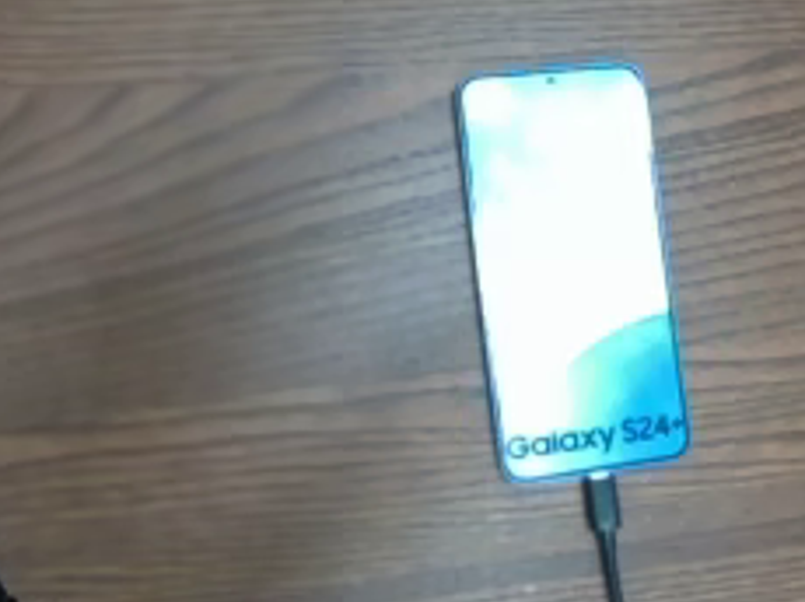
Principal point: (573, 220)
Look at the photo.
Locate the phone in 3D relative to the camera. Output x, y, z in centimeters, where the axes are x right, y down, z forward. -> (-0.6, -3.7, 44.7)
